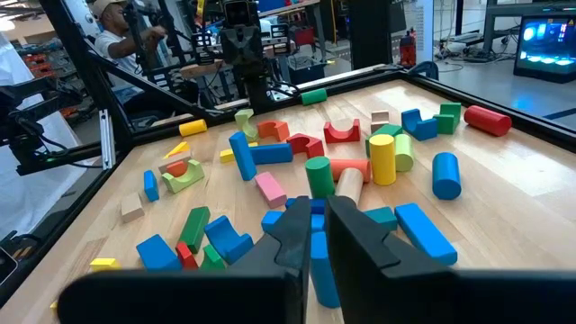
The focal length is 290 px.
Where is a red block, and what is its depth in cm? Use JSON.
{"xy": [335, 136], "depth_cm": 50.3}
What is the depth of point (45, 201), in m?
2.296
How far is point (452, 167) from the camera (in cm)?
32.8
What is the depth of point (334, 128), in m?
0.522
